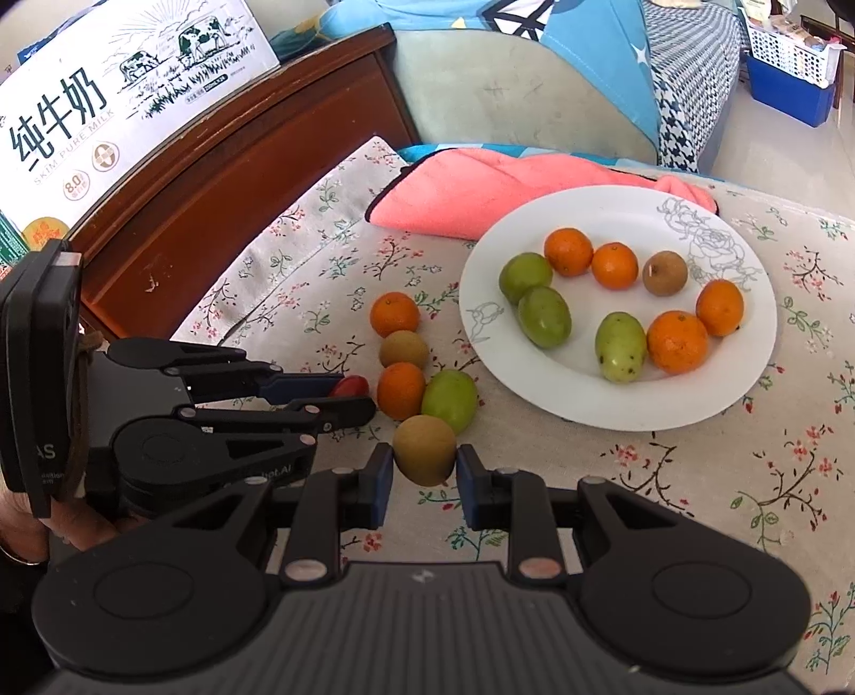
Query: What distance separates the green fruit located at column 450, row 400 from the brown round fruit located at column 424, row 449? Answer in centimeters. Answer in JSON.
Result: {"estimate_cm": 7}
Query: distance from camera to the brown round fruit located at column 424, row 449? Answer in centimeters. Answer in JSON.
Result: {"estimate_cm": 14}
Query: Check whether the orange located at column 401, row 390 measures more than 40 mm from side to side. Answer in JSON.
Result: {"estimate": false}
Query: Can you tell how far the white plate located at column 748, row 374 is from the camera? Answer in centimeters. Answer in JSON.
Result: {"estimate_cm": 15}
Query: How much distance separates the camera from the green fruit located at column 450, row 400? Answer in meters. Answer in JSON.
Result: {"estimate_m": 0.20}
